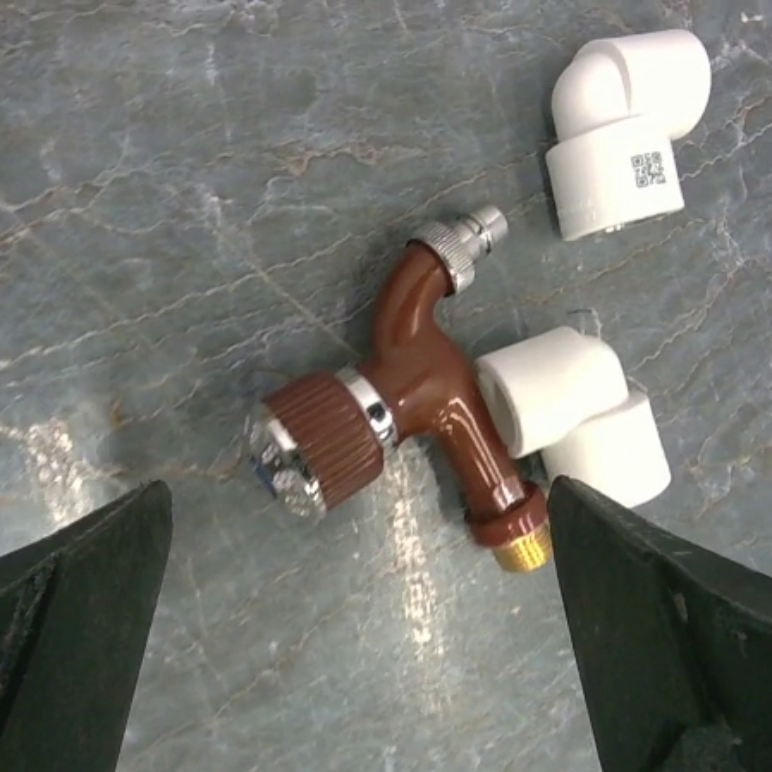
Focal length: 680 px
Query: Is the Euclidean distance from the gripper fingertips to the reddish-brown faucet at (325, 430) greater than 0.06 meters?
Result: no
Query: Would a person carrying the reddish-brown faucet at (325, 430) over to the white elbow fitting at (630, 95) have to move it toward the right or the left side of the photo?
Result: right
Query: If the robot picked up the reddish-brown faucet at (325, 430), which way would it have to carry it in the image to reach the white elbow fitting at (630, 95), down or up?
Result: up
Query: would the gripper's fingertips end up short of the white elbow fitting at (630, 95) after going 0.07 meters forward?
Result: yes
